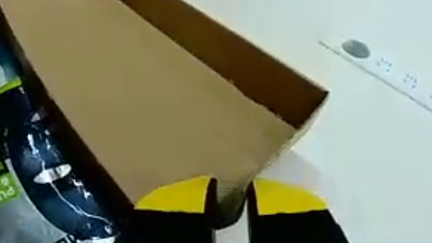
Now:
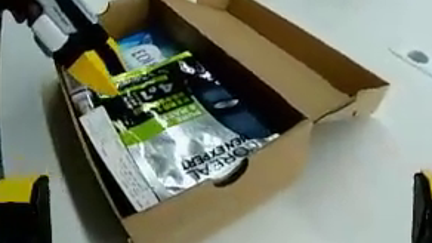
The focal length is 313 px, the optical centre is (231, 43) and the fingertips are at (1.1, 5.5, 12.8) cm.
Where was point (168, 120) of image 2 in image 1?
out of view
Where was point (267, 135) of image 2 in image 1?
[107, 234]
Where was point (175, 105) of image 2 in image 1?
out of view
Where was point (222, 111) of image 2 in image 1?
[44, 189]
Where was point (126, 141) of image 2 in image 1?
out of view
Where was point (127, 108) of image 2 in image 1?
out of view
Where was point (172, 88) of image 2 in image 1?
out of view
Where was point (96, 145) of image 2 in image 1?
out of view
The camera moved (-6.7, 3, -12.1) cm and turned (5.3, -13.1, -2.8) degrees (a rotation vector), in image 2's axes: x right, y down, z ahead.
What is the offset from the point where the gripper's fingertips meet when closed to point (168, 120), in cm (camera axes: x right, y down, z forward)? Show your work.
In image 1: out of view, so can't triangulate
Depth by eye ≈ 25.6 cm
Right of the camera ≈ -5.3 cm
Down from the camera ≈ 6.5 cm
Offset = (right, down, depth) − fingertips = (-5.3, 6.5, 25.6) − (1.1, 5.5, 12.8) = (-6.4, 1.0, 12.8) cm
Between the fingers? no
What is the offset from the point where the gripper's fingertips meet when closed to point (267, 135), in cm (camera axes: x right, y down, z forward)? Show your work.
In image 1: (107, 234)
Lens distortion: too large to triangulate
Depth by eye ≈ 25.2 cm
Right of the camera ≈ 3.0 cm
Down from the camera ≈ 7.7 cm
Offset = (right, down, depth) − fingertips = (3.0, 7.7, 25.2) − (1.1, 5.5, 12.8) = (1.9, 2.2, 12.4) cm
Between the fingers? no
